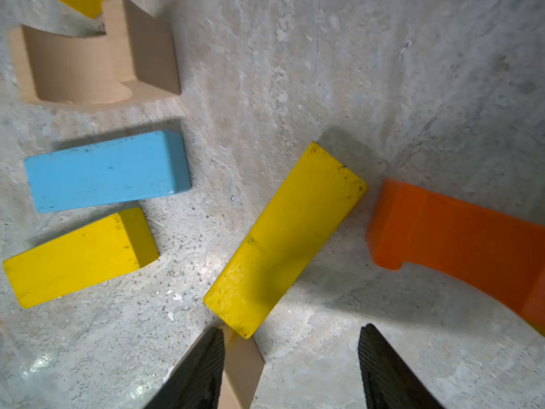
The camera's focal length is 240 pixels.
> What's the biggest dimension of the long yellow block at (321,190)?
8.4 cm
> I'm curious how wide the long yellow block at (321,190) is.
2.8 cm
